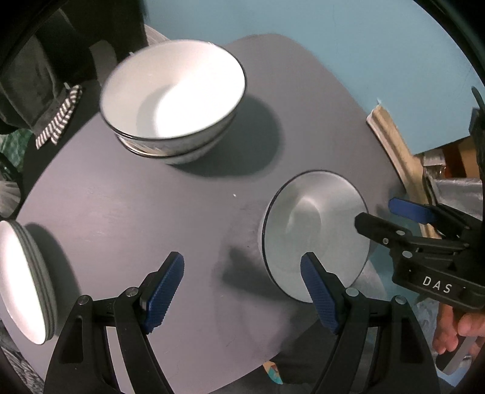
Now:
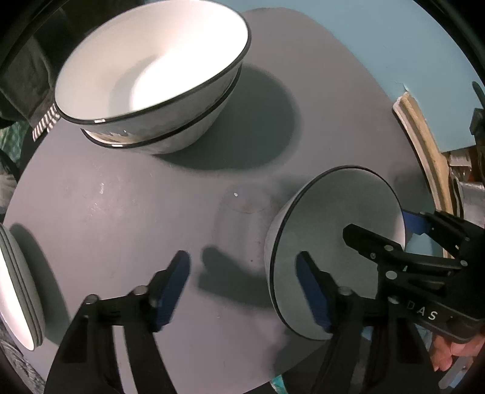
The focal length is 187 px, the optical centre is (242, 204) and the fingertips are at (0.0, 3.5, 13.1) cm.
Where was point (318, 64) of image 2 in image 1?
[302, 87]
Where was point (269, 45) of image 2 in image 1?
[260, 72]
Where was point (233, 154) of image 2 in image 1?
[232, 164]
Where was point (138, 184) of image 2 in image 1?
[155, 188]
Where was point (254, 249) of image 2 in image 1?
[250, 237]
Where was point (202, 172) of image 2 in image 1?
[207, 178]
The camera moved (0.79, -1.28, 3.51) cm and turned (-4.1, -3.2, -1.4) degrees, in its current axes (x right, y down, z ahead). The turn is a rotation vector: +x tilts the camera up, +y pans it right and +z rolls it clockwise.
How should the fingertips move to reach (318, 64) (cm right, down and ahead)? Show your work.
Same point in image 1: (302, 87)
Lens distortion: too large to triangulate
Estimated depth ≈ 15.2 cm
Right of the camera ≈ 8.6 cm
Down from the camera ≈ -15.8 cm
From the fingertips = (right, down, depth) − fingertips = (8.6, -15.8, 15.2) − (0.0, 3.5, 13.1) = (8.6, -19.3, 2.1) cm
If I closed now, would that point be between the fingertips? no
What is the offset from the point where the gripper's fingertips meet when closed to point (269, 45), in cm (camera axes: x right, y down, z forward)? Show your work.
Same point in image 1: (260, 72)
Lens distortion: too large to triangulate
Estimated depth ≈ 14.4 cm
Right of the camera ≈ 3.0 cm
Down from the camera ≈ -17.1 cm
From the fingertips = (right, down, depth) − fingertips = (3.0, -17.1, 14.4) − (0.0, 3.5, 13.1) = (3.0, -20.6, 1.3) cm
If I closed now, would that point be between the fingertips? no
